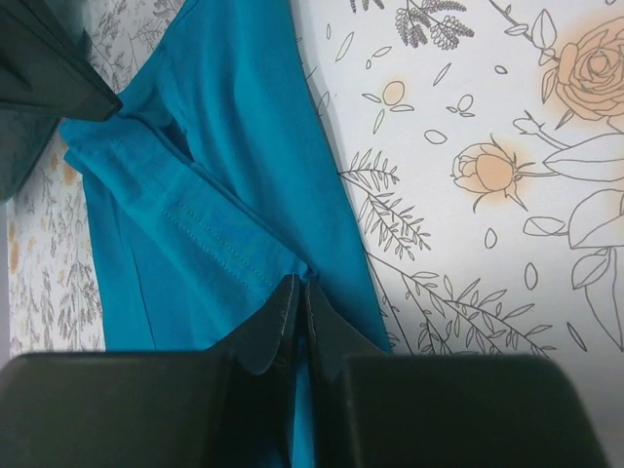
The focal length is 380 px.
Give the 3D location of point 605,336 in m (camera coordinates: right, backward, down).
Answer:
(0.077, -0.097, 0.026)

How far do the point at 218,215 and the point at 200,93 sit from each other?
67mm

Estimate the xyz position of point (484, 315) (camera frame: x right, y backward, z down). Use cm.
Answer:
(5.5, -11.6, 2.4)

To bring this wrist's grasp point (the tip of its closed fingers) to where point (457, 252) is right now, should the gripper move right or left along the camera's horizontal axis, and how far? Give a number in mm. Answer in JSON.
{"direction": "right", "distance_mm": 51}

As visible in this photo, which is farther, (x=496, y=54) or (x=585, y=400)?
(x=496, y=54)

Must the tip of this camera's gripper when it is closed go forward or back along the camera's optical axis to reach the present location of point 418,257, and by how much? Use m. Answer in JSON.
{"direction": "back", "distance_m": 0.018}

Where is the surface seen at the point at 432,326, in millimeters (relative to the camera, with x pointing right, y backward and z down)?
(43, -127, 29)

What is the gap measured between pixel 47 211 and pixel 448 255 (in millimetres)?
429

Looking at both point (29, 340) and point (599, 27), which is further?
point (29, 340)

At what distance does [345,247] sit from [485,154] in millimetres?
58

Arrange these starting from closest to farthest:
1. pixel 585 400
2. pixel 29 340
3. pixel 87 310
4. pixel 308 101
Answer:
pixel 585 400
pixel 308 101
pixel 87 310
pixel 29 340

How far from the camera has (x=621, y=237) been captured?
9.7cm

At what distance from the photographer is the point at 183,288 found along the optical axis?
0.219 metres

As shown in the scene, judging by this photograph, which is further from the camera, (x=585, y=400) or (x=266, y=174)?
(x=266, y=174)

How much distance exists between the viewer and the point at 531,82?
11.3cm

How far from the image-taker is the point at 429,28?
0.136 meters

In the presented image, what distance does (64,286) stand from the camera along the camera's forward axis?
1.159 feet

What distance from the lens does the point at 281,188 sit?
0.541ft

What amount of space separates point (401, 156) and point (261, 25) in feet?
0.312

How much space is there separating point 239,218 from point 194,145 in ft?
0.161

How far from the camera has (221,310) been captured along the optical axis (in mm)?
167

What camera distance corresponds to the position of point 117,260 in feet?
0.896

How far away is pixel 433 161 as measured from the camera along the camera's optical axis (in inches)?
5.15

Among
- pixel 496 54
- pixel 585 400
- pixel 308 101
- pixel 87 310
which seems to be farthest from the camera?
pixel 87 310

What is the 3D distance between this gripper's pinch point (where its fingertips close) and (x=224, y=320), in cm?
4.1

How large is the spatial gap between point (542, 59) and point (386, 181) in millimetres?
59

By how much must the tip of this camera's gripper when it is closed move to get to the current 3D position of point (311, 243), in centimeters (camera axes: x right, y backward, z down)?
(0.4, -0.6, -1.6)
